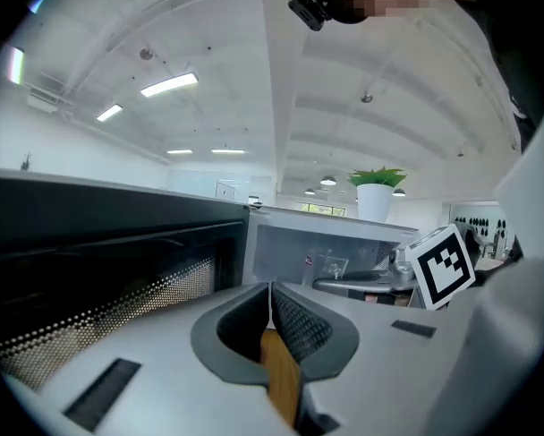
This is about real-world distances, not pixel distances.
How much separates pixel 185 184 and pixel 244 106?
4.415 m

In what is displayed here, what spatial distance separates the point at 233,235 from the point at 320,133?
17.041 feet

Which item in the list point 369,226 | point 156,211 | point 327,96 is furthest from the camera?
point 327,96

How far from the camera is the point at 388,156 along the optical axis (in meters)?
4.304

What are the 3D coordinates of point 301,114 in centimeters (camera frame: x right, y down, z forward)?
(87.6, -300.7, 330.7)

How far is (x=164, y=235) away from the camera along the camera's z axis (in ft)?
0.237

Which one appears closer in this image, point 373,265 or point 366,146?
point 373,265

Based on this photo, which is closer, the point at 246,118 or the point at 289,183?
the point at 246,118

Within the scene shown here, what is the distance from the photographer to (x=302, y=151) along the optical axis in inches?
211.27

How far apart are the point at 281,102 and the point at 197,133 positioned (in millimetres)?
5130

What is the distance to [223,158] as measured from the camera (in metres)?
5.786

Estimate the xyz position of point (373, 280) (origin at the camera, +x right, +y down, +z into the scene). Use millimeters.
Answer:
(137, 84, 148)

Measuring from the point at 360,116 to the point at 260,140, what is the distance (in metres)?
3.723

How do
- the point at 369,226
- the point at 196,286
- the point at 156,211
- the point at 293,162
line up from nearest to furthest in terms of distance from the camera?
the point at 156,211
the point at 196,286
the point at 369,226
the point at 293,162

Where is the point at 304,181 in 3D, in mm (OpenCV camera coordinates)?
(1703, -1915, 6817)

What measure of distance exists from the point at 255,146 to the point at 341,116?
3710mm

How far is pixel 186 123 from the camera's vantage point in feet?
12.696

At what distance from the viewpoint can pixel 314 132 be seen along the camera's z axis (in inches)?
159.60

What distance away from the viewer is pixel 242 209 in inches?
6.93

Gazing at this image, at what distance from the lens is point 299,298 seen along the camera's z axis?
0.080 metres

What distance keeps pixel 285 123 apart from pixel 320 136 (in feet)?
11.157

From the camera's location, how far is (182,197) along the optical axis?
80 mm

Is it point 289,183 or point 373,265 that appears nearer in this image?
point 373,265
